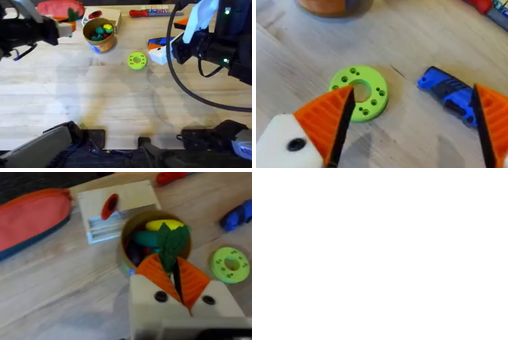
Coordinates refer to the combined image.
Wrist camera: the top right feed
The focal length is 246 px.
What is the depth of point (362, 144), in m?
0.361
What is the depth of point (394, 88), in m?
0.404
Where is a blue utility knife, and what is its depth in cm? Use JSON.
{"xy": [449, 92], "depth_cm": 38.2}
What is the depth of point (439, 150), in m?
0.378
